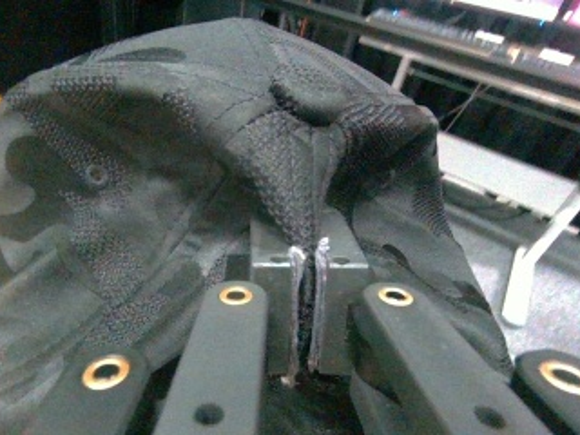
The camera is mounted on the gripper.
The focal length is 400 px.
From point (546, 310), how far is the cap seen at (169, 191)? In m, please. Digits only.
1.75
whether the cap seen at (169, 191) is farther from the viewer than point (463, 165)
Nope
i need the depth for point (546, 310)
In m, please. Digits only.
1.53
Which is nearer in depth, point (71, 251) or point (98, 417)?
point (98, 417)
